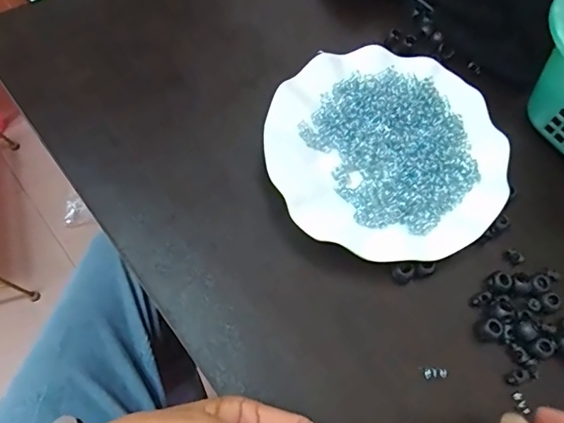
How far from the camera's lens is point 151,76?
40.7 cm

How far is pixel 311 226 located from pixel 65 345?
323mm

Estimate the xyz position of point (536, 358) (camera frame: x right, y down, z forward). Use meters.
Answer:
(0.171, 0.099, 0.307)

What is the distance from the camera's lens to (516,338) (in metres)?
0.313

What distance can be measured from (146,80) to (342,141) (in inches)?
7.13

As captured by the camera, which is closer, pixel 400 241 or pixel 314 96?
pixel 400 241

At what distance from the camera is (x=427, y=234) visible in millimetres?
330

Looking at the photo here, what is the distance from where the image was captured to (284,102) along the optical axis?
36.4 cm

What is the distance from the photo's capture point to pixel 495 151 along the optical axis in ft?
1.176

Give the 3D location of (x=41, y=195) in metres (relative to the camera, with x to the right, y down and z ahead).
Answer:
(-0.537, -0.036, 1.060)

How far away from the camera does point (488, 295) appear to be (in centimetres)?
32.5

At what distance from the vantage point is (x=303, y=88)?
372 mm

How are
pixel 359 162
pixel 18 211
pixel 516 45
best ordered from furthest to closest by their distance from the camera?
pixel 18 211
pixel 516 45
pixel 359 162

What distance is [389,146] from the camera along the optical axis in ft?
1.186

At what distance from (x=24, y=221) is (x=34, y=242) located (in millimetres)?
53

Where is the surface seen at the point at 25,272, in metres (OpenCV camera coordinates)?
(-0.551, 0.132, 1.022)

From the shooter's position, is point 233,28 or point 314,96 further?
point 233,28

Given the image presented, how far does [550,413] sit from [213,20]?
402 mm

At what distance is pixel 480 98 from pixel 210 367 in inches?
11.81

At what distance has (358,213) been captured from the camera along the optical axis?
1.100ft

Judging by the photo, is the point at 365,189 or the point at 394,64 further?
the point at 394,64

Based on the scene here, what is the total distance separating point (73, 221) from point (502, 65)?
934 millimetres

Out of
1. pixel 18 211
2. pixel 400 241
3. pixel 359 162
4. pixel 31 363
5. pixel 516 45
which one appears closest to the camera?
pixel 400 241
